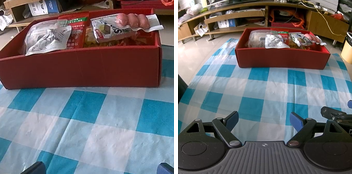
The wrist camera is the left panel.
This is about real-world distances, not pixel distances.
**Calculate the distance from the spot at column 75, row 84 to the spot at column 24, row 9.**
1.196 m.

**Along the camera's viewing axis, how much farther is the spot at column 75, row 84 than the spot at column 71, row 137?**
0.068 m.

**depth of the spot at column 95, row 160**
0.215 m.

